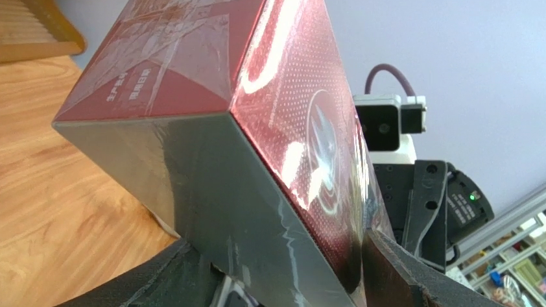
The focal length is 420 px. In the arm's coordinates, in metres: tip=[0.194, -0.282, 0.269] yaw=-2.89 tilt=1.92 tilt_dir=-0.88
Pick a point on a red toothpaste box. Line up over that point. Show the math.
Red toothpaste box: pixel (208, 113)
Going straight down, the gripper lands at: (285, 240)
Error right in the image ≈ -0.049 m
Error up in the image ≈ -0.067 m (as if seen from straight overhead; perspective puts the point's pixel above the landing spot)
Image right, in the arm's axes = (cos(yaw), sin(yaw)) = (cos(-2.89), sin(-2.89)) = (-0.969, -0.249)
Image up, in the arm's axes = (-sin(yaw), cos(yaw)) = (0.249, -0.969)
Move = error right · image right + error up · image up = -0.049 · (-0.969, -0.249) + (-0.067) · (0.249, -0.969) = (0.031, 0.077) m
Target = tip + move = (0.194, -0.282) + (0.031, 0.077) = (0.225, -0.205) m
Distance to move = √(0.031² + 0.077²) = 0.083 m
Lined up before the move (within 0.02 m)? 0.083 ≥ 0.02, so no
